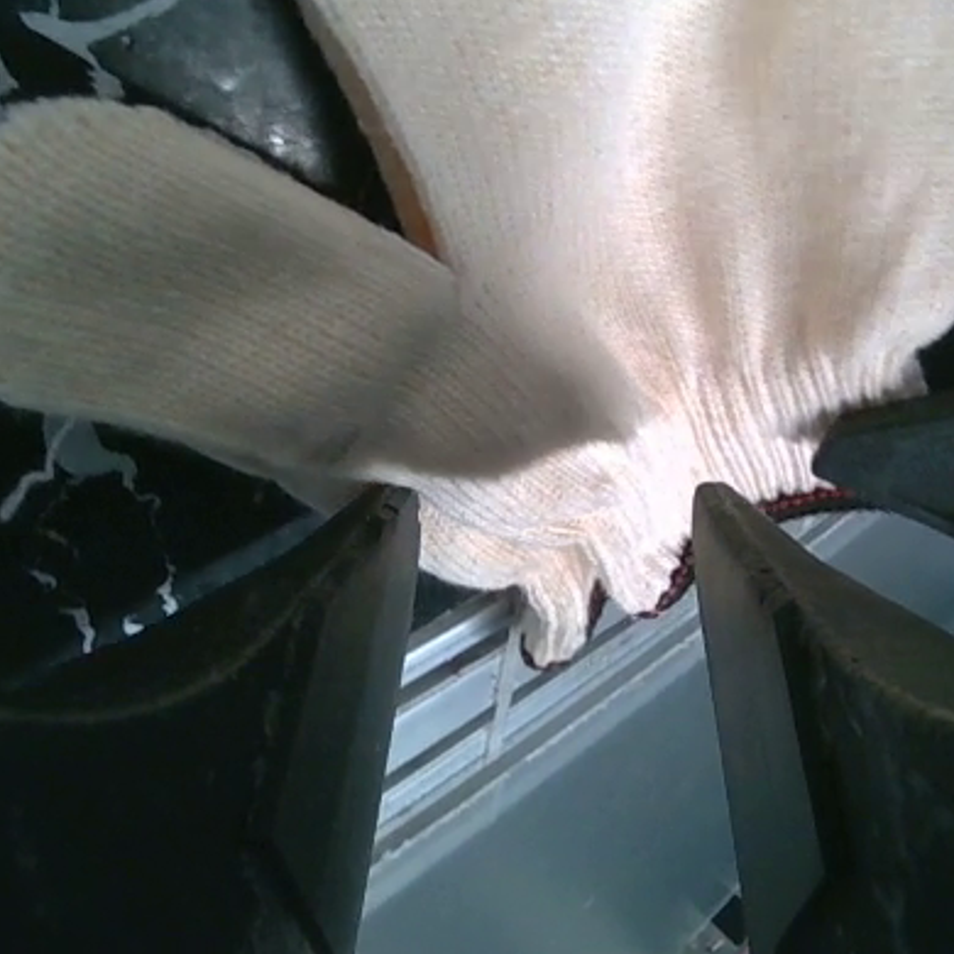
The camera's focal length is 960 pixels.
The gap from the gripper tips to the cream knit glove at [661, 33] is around three inches.
